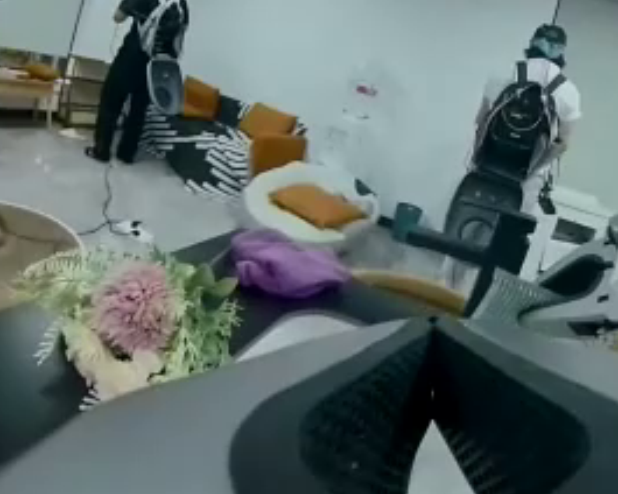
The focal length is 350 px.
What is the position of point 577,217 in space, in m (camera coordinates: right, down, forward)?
(1.767, -0.102, 1.923)

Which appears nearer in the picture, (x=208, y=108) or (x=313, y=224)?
(x=313, y=224)

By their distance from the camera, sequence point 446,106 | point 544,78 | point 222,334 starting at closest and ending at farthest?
point 222,334
point 544,78
point 446,106

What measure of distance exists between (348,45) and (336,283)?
2959 millimetres

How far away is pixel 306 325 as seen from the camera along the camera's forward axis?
0.45 m

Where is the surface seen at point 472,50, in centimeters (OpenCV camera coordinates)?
(126.6, -157.5, 230.9)

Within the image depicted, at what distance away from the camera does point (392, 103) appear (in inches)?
108.34

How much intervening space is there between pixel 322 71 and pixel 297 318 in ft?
10.01

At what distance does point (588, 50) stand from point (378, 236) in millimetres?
2406

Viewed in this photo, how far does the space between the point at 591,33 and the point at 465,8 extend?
3.723 feet

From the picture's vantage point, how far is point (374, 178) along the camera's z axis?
302.3cm

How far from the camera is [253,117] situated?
3.28m

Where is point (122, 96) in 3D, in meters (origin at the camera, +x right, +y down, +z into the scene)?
(-1.572, -1.101, 2.699)

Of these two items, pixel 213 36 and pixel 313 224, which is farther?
pixel 213 36

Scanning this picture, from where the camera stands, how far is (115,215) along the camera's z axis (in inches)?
86.73

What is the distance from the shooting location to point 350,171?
109.07 inches

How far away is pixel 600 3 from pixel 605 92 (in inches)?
31.75

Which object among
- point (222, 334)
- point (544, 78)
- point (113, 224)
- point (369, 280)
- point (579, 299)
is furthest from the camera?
point (113, 224)

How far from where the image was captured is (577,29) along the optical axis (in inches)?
74.82

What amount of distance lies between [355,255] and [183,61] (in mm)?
3077

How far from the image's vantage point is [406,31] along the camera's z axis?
2.52m

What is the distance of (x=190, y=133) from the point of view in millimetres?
3089

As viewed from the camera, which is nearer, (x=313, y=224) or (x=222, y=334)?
(x=222, y=334)
